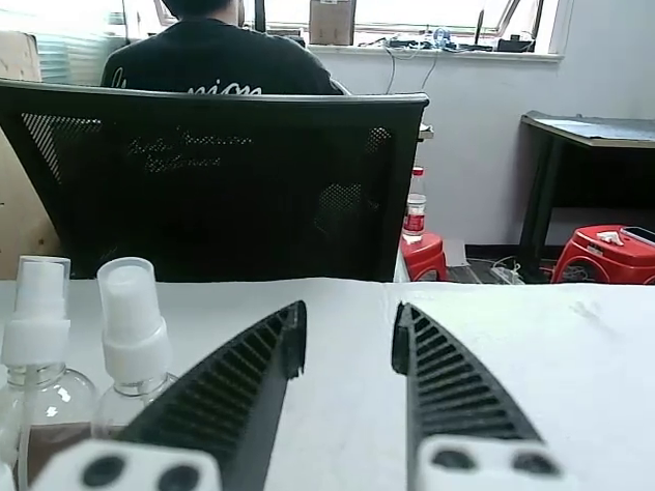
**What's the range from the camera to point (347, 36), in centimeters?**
About 203.0 centimeters.

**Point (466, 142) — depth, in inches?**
About 81.8 inches.

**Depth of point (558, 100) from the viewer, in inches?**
About 79.8 inches.

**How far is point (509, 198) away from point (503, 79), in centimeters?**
About 53.2 centimeters.

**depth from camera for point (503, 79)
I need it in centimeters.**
About 198.8 centimeters.

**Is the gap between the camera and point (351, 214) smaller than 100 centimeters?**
Yes.

